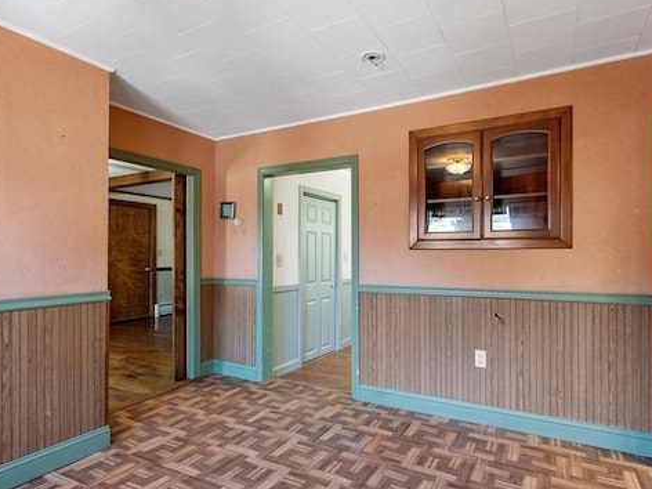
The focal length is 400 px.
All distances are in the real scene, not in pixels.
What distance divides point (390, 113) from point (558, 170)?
135 cm

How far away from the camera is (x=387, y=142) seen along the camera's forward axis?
3.28 metres

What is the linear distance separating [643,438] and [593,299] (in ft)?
2.88

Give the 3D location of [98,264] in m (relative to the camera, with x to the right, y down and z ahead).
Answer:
(-1.45, 0.13, 2.56)

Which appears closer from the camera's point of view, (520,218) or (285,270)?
(520,218)

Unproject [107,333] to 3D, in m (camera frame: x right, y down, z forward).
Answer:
(-1.43, 0.59, 2.59)

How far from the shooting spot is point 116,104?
3.29m

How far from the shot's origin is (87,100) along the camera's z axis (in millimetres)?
2528

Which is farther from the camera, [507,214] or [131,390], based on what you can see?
[131,390]

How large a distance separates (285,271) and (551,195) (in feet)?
8.58

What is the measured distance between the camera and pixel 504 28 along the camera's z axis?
85.3 inches

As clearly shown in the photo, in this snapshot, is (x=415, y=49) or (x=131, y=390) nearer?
(x=415, y=49)

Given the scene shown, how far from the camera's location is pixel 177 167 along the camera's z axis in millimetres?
3828

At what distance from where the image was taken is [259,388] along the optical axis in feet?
12.0

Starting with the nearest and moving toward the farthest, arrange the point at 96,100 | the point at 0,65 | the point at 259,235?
1. the point at 0,65
2. the point at 96,100
3. the point at 259,235

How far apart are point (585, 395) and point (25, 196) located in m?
3.59

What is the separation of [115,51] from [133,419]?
2552 mm

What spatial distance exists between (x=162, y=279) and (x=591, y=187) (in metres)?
7.35

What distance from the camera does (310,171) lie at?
12.1ft

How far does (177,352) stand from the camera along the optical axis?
3892 millimetres

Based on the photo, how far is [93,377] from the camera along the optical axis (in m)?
2.51

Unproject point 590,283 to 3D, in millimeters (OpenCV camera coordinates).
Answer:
(1727, 260, 2539)

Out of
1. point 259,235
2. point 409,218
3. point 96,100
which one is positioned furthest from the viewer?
point 259,235
